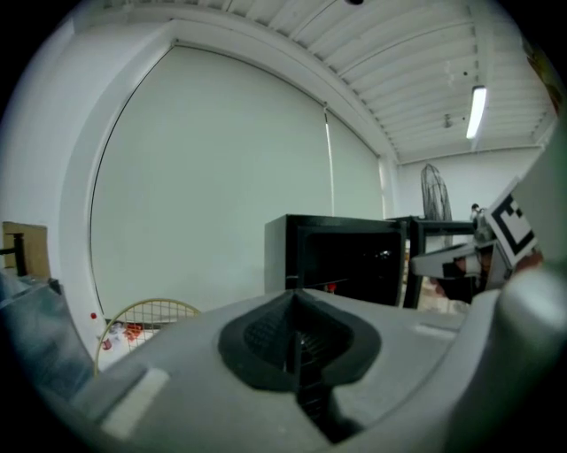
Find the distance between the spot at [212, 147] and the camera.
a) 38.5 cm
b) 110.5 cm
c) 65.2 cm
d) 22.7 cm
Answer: c)
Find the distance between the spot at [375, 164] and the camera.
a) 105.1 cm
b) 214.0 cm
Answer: b)
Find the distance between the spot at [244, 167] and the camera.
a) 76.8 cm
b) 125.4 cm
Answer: a)
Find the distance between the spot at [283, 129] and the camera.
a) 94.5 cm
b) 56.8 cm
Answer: a)
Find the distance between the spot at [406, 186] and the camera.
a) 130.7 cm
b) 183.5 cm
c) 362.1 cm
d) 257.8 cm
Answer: d)
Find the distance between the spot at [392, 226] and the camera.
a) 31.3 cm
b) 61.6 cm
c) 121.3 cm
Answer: a)
